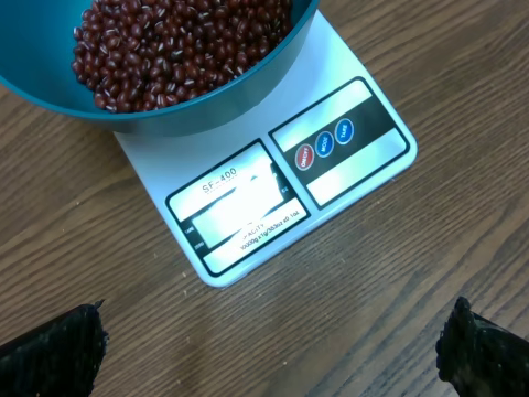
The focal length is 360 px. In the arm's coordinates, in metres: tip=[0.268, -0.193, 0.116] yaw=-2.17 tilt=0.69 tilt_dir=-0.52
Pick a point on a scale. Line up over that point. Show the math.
Scale: pixel (249, 181)
Where the gripper would land: (290, 304)
Offset right in the image ≈ -0.024 m
Offset up in the image ≈ 0.070 m
Image right, in the arm's axes = (cos(yaw), sin(yaw)) = (cos(-2.17), sin(-2.17)) = (-0.564, -0.826)
Image up, in the arm's axes = (-sin(yaw), cos(yaw)) = (0.826, -0.564)
Move = offset right × image right + offset up × image up = -0.024 × (-0.564, -0.826) + 0.070 × (0.826, -0.564) = (0.071, -0.020) m
New position = tip + move = (0.268, -0.193) + (0.071, -0.020) = (0.339, -0.213) m
Length of the move = √(0.071² + (-0.020)²) = 0.074 m
Lined up to begin with (within 0.02 m)? 0.074 ≥ 0.02, so no
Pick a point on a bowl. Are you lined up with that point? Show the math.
Bowl: pixel (17, 32)
Where the gripper would land: (290, 304)
Offset right in the image ≈ -0.133 m
Offset up in the image ≈ 0.129 m
Image right, in the arm's axes = (cos(yaw), sin(yaw)) = (cos(-2.17), sin(-2.17)) = (-0.564, -0.826)
Image up, in the arm's axes = (-sin(yaw), cos(yaw)) = (0.826, -0.564)
Move = offset right × image right + offset up × image up = -0.133 × (-0.564, -0.826) + 0.129 × (0.826, -0.564) = (0.182, 0.037) m
New position = tip + move = (0.268, -0.193) + (0.182, 0.037) = (0.450, -0.156) m
Length of the move = √(0.182² + 0.037²) = 0.186 m
Lined up (within 0.02 m)? 0.186 ≥ 0.02, so no
